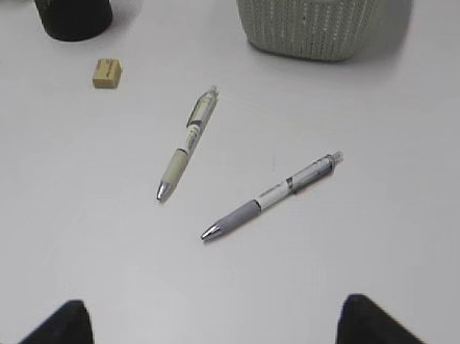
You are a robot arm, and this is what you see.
After the wrist spins the camera 360 degrees about its viewing axis, where does the basket located at (320, 30) appear, right or left?
Answer:
right
If someone accidentally deleted half the image and the eraser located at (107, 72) survived, which half went, right or left?
Answer:
right
